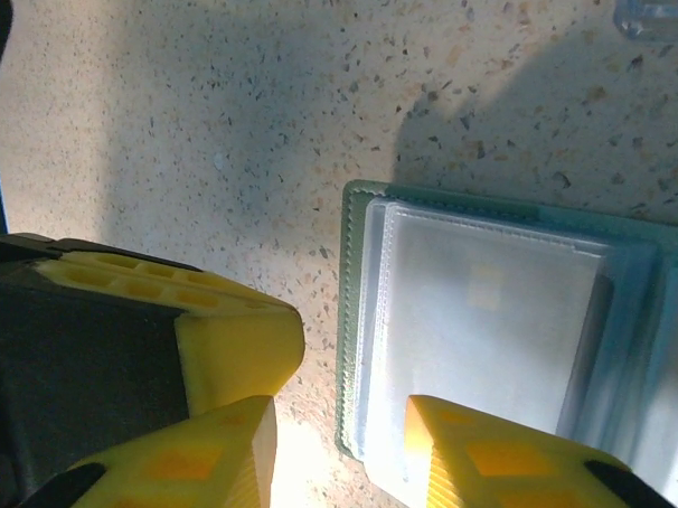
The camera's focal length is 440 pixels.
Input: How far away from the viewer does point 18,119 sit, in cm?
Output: About 40.2 centimeters
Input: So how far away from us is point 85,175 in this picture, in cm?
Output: About 31.2 centimeters
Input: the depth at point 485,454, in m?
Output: About 0.069 meters
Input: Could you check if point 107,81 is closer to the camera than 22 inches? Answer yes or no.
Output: Yes
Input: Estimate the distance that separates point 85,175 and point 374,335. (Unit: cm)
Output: About 27.3 centimeters
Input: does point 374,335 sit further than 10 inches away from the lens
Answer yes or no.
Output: No
